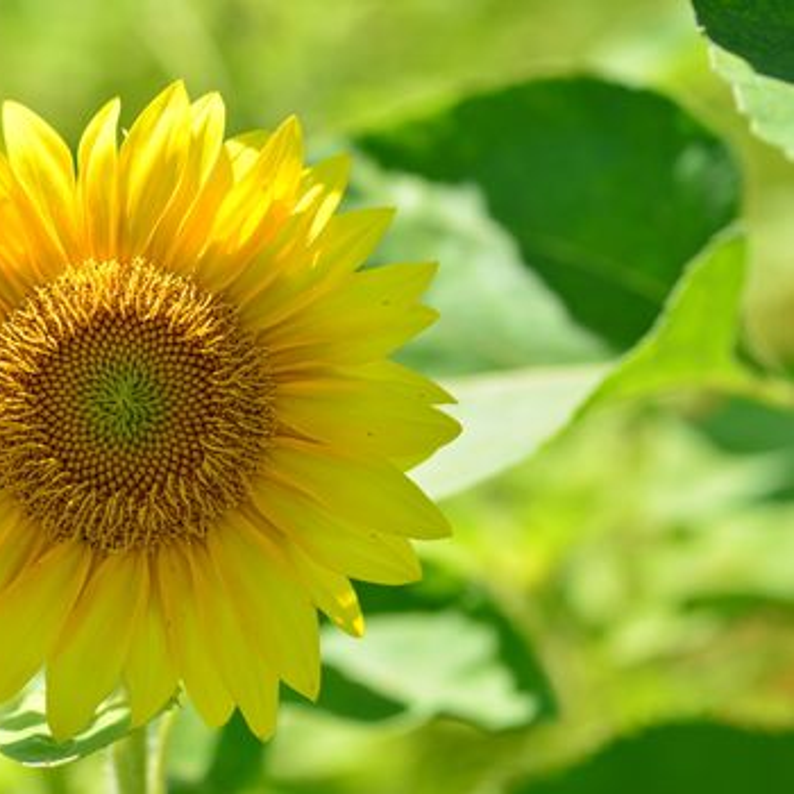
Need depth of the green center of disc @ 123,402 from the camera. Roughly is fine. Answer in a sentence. The green center of disc @ 123,402 appears at a camera distance of 61 centimetres.
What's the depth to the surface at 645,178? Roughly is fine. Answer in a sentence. From where the picture was taken, the surface at 645,178 is about 73 centimetres away.
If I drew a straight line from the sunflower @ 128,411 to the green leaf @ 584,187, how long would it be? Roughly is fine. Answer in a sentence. The vector from the sunflower @ 128,411 to the green leaf @ 584,187 has a length of 18 centimetres.
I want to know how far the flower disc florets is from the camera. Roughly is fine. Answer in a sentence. The flower disc florets have a depth from the camera of 61 centimetres.
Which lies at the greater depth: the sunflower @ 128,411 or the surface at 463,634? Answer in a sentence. In this photo, of the sunflower @ 128,411 and the surface at 463,634, the more distant one is the surface at 463,634.
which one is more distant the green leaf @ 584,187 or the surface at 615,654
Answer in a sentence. For the green leaf @ 584,187 versus the surface at 615,654, the deeper object is the surface at 615,654.
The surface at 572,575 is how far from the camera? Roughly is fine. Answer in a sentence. The surface at 572,575 lies at roughly 87 centimetres from the camera.
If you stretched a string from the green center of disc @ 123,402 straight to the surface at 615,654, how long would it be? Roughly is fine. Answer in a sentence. The vector from the green center of disc @ 123,402 to the surface at 615,654 has a length of 28 centimetres.
